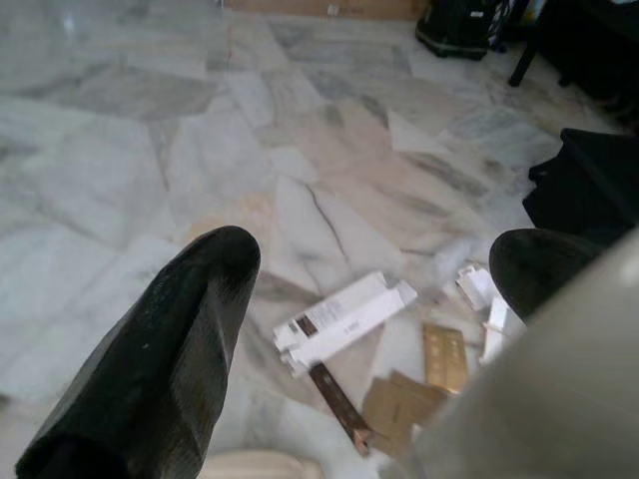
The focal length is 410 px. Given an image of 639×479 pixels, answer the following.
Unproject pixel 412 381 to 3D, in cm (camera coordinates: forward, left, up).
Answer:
(82.1, -18.9, -29.8)

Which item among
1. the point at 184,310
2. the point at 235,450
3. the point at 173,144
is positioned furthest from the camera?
the point at 173,144

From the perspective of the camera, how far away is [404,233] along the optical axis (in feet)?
3.581

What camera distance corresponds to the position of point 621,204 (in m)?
0.889

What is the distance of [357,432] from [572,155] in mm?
869

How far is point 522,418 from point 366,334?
827 millimetres

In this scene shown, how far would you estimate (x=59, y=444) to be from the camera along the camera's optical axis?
62mm

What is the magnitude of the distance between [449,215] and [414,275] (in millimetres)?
266

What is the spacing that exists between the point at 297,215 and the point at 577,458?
1.022 metres

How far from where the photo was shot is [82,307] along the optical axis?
840 mm

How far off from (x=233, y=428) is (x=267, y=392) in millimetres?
87

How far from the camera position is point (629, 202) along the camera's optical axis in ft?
2.906

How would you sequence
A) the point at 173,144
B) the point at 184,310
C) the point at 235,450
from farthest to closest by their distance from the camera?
the point at 173,144 > the point at 235,450 > the point at 184,310

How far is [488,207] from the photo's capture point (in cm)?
120.4

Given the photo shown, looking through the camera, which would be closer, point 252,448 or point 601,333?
point 601,333

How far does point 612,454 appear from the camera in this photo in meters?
0.069

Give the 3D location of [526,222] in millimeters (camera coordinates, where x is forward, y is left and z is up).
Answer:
(1184, -610, 41)

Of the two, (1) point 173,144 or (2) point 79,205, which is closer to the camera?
(2) point 79,205

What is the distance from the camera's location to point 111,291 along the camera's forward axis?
868mm

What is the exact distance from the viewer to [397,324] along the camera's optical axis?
90.5cm

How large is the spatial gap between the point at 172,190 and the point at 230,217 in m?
0.185

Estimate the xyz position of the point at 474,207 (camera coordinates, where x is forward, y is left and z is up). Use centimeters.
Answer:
(119.6, -46.0, 8.6)

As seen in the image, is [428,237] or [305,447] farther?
[428,237]
